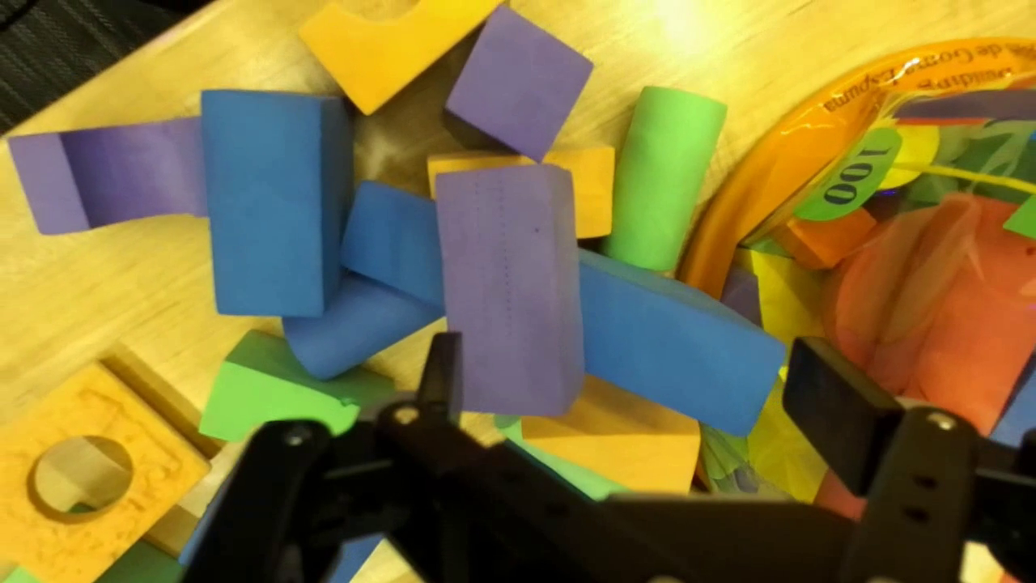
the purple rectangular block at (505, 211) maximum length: 7.5 cm
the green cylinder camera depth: 24.1 cm
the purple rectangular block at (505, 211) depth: 17.8 cm
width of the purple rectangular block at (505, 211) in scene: 4.4 cm
